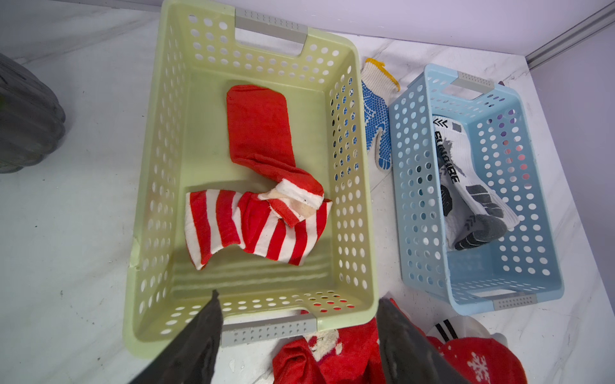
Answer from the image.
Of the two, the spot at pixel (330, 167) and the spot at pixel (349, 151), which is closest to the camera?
spot at pixel (349, 151)
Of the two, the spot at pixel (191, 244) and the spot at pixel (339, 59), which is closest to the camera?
spot at pixel (191, 244)
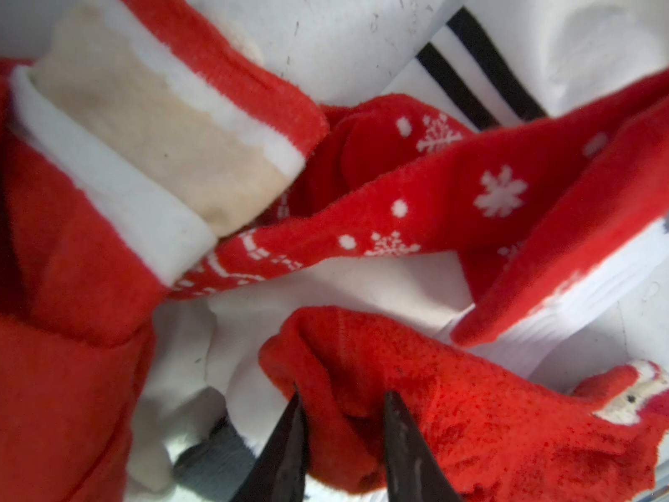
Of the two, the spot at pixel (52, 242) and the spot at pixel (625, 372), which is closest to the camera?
spot at pixel (52, 242)
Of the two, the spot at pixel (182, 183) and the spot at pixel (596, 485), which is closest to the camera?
spot at pixel (182, 183)
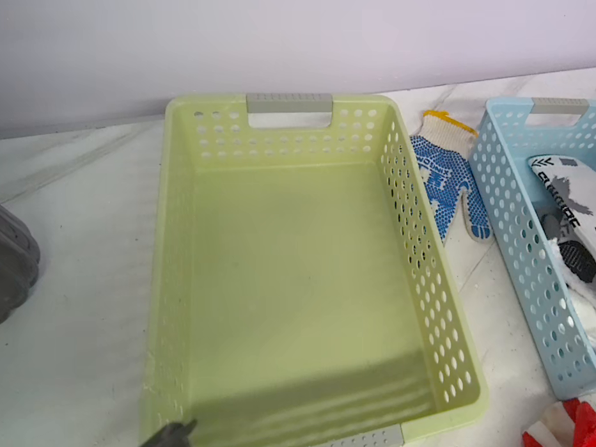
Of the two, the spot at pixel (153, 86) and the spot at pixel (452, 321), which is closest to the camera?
spot at pixel (452, 321)
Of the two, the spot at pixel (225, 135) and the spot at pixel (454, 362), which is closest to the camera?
spot at pixel (454, 362)
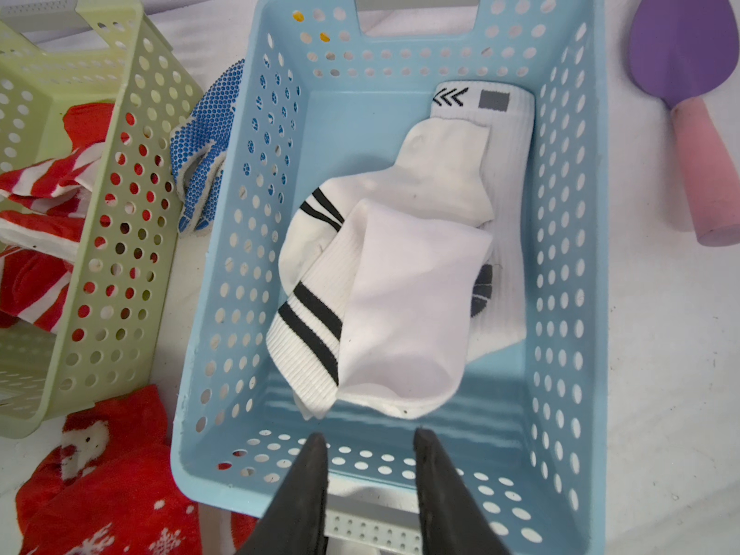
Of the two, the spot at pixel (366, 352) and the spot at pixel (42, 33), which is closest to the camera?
spot at pixel (366, 352)
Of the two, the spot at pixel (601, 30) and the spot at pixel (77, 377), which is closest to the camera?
spot at pixel (601, 30)
